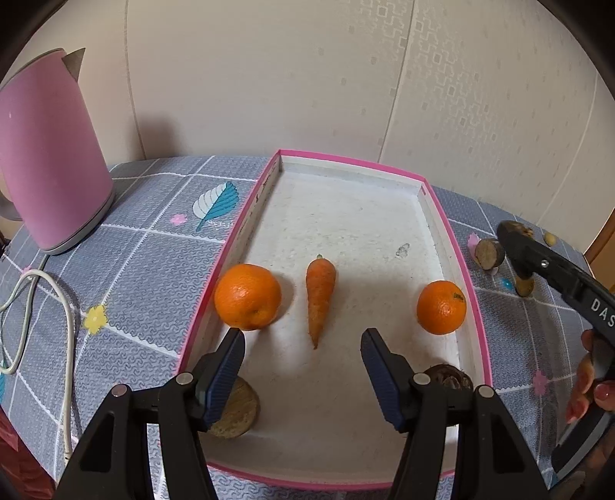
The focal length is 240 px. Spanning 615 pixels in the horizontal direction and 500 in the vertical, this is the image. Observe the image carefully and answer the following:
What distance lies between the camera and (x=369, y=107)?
0.241 meters

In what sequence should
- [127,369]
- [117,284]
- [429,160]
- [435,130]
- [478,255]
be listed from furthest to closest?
[429,160], [435,130], [478,255], [117,284], [127,369]

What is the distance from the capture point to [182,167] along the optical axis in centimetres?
27.5

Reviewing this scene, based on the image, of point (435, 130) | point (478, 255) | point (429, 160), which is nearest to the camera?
point (478, 255)

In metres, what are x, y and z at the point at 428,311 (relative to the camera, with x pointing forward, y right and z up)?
(0.141, 0.084, -0.029)

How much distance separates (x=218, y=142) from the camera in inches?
11.69

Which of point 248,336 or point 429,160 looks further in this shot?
point 429,160

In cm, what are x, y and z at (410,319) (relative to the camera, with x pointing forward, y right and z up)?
(16.3, 8.1, -3.9)

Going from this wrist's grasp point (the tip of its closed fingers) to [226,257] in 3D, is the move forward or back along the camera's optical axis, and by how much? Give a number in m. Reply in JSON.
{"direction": "forward", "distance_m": 0.027}

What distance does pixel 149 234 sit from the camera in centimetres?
19.7

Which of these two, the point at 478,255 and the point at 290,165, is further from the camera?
the point at 290,165

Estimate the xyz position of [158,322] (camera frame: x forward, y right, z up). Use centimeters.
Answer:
(14.7, -10.6, -3.9)

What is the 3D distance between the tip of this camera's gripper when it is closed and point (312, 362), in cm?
2.7

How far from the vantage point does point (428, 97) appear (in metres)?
0.210

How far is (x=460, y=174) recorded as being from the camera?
28.4 cm

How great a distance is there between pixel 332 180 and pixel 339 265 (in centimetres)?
12.8

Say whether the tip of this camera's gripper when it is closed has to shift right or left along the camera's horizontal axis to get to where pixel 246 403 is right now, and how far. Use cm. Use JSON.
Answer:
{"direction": "left", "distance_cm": 2.7}

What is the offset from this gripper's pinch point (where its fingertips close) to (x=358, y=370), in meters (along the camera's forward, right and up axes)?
(0.007, 0.035, -0.030)

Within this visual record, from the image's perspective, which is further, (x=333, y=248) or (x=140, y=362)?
(x=333, y=248)

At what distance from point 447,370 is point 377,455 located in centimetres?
6.8

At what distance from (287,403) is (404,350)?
86mm

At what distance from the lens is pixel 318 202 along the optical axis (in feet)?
0.779

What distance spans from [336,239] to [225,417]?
6.48 inches

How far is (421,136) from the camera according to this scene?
256 mm

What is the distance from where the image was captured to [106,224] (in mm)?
203

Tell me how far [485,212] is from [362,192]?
0.214 meters

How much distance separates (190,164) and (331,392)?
12.60 inches
